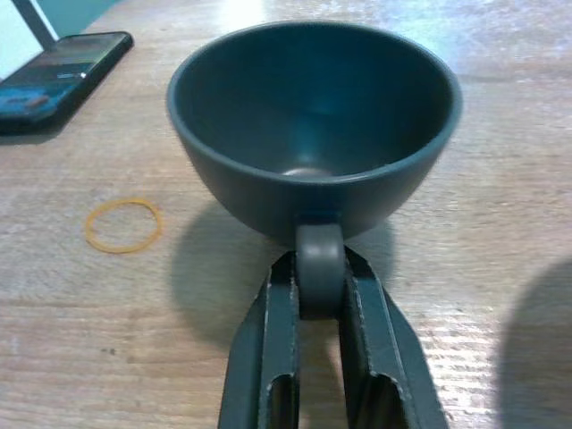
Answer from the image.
The distance between the lens and the spot at (x=65, y=167) is 221 mm.
The Euclidean distance from the spot at (x=65, y=167) to the spot at (x=40, y=177) measures 15 mm.
The z-distance from the camera to the spot at (x=340, y=134) is 155 mm.
